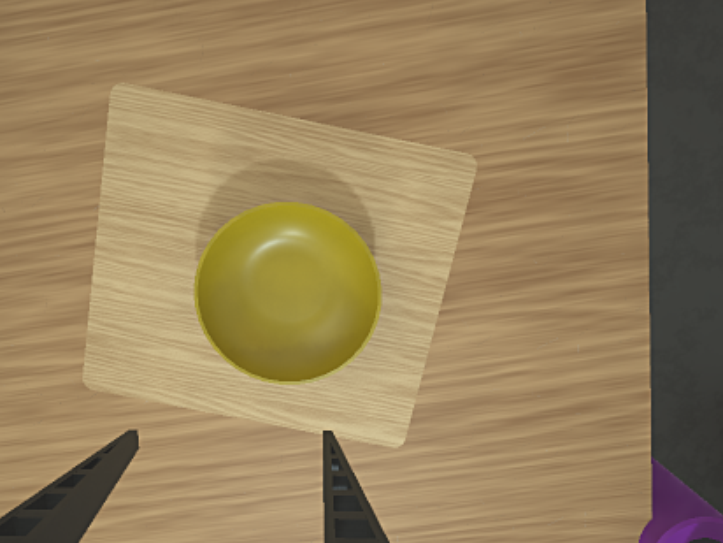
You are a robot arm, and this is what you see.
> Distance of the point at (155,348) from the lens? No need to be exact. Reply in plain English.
From the lens, the point at (155,348) is about 380 millimetres away.
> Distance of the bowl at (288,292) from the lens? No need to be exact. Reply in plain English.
From the lens, the bowl at (288,292) is about 376 millimetres away.
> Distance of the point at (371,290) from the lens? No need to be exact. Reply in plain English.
From the lens, the point at (371,290) is about 358 millimetres away.
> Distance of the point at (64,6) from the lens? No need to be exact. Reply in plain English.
From the lens, the point at (64,6) is about 322 millimetres away.
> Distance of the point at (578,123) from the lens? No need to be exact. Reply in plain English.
From the lens, the point at (578,123) is about 374 millimetres away.
